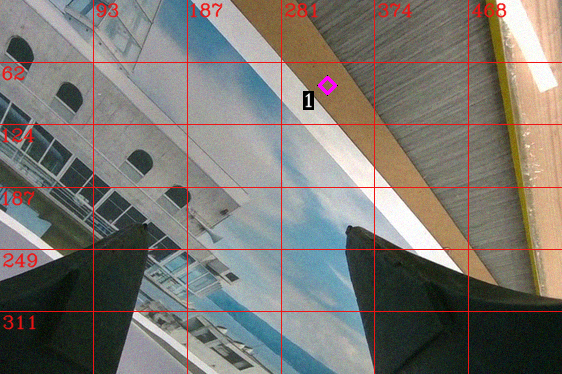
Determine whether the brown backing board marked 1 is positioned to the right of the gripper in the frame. yes
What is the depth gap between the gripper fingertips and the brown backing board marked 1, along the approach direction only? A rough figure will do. ~0.07 m
